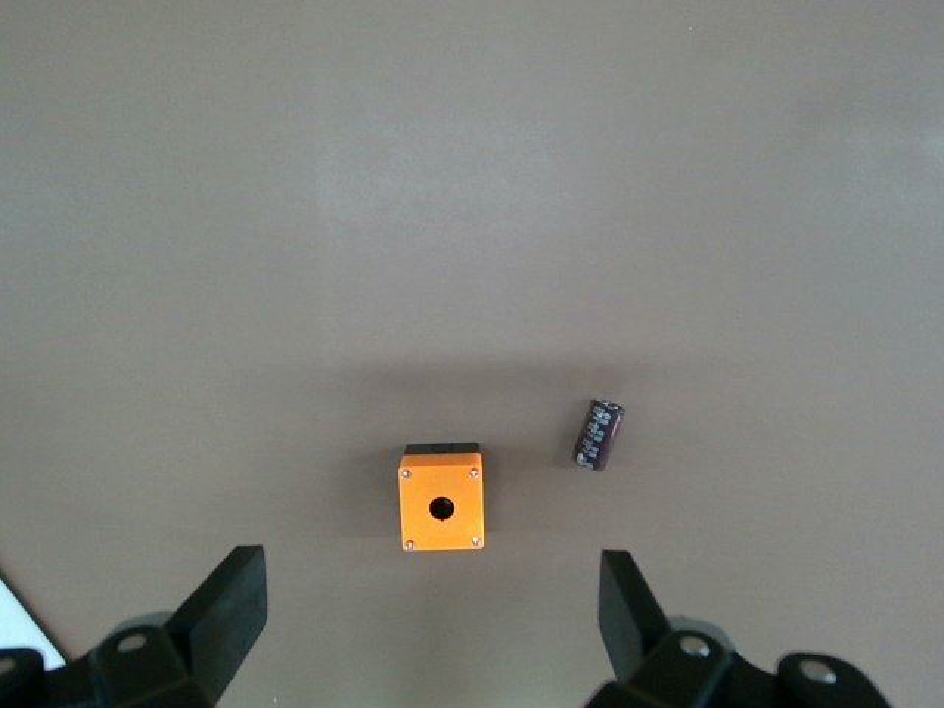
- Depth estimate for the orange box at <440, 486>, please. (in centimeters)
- About 49.3cm.
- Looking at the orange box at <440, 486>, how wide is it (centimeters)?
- Around 7.1cm, I'd say.
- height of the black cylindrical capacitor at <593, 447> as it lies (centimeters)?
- I'd say 2.7cm.
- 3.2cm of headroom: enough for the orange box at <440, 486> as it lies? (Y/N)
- N.
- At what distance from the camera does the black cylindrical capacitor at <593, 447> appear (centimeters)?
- Approximately 52.7cm.
